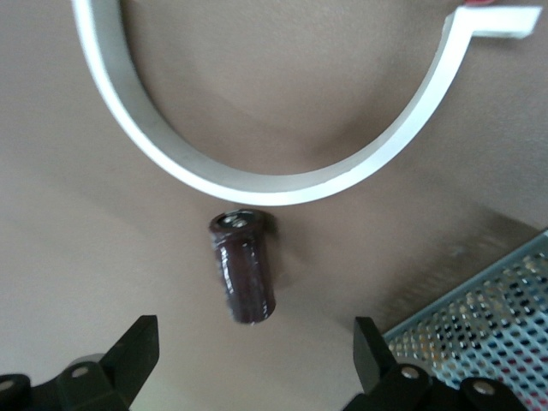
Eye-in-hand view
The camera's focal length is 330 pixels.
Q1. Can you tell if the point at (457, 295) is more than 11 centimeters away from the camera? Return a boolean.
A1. True

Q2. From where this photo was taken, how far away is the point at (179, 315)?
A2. 24.4 centimeters

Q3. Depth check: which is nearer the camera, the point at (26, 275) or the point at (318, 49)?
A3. The point at (318, 49)

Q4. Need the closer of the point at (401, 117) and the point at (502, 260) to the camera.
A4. The point at (401, 117)

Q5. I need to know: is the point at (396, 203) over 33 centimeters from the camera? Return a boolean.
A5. False

